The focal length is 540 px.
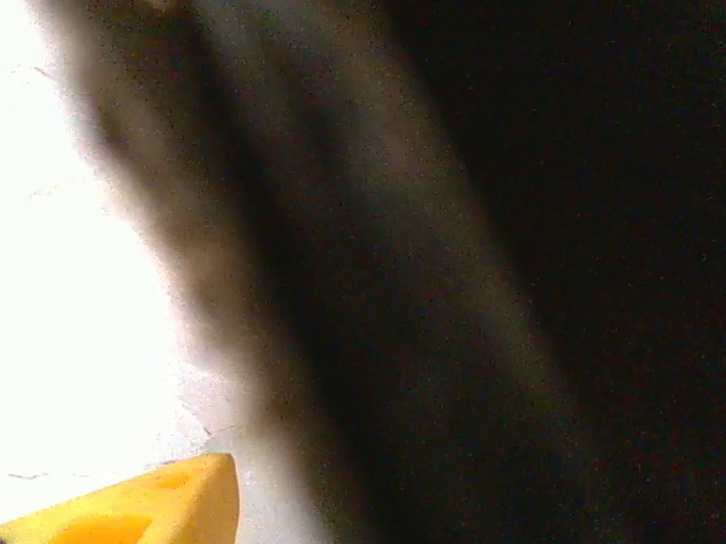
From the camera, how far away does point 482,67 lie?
0.634 ft

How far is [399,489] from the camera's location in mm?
158

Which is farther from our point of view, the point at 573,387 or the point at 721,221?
the point at 721,221

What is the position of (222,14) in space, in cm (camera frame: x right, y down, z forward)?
(-4.8, -8.8, 18.3)

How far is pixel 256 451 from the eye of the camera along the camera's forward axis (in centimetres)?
15.5

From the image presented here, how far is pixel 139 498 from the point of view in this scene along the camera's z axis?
0.239ft

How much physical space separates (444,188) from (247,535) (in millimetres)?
123

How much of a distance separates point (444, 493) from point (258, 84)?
0.470ft

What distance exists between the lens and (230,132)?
0.573 feet

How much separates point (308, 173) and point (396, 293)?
0.048 metres

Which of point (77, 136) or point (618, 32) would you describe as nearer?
point (77, 136)

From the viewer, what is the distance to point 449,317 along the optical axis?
0.172 m

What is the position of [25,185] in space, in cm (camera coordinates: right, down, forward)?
(-10.3, -2.6, 16.2)

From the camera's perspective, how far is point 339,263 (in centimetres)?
17.0

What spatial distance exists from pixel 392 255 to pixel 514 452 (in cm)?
7.2

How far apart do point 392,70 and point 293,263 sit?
7.7cm

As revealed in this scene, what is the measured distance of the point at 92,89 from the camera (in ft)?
0.562

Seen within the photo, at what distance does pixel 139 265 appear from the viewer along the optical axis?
161mm

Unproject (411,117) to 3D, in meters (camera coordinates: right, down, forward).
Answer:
(0.017, -0.053, 0.185)

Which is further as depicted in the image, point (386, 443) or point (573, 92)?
point (573, 92)

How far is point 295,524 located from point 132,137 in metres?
0.128
